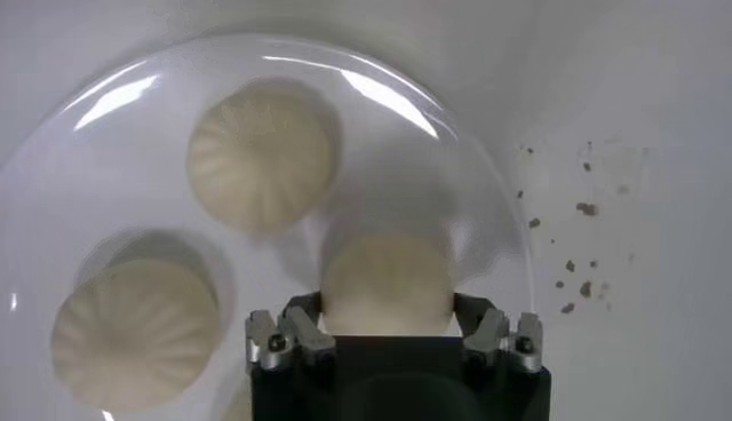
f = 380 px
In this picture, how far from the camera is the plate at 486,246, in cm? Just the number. 25.0
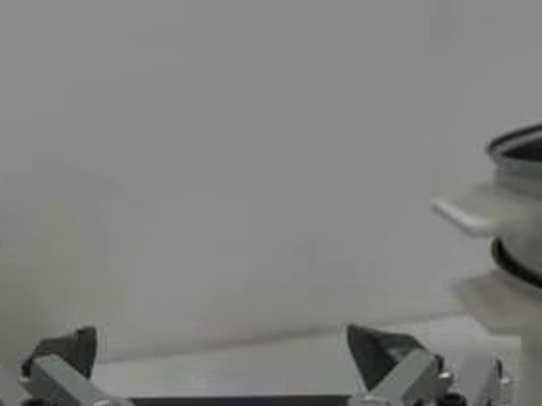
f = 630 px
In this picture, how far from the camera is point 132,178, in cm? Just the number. 69.1
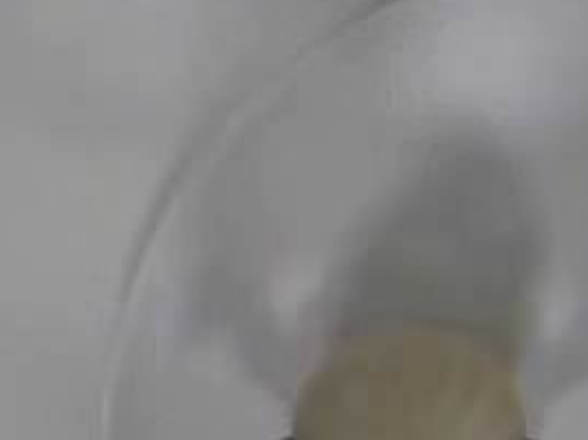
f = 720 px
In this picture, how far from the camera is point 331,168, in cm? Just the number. 24.8
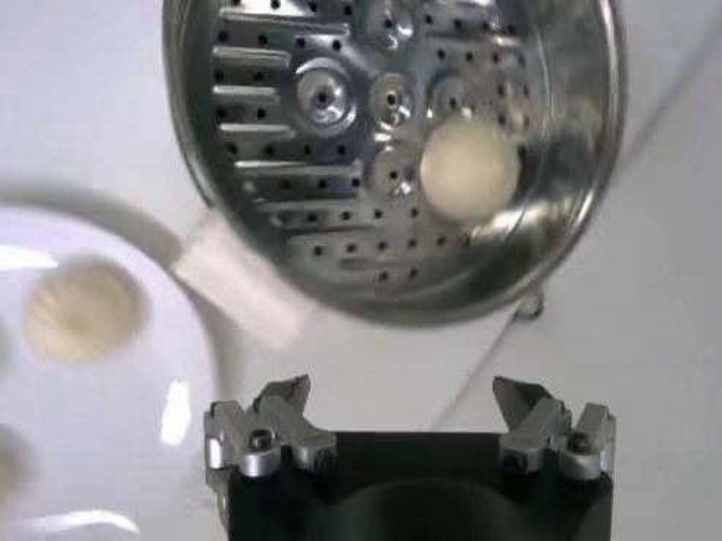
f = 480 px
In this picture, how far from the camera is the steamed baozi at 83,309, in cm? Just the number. 42.0
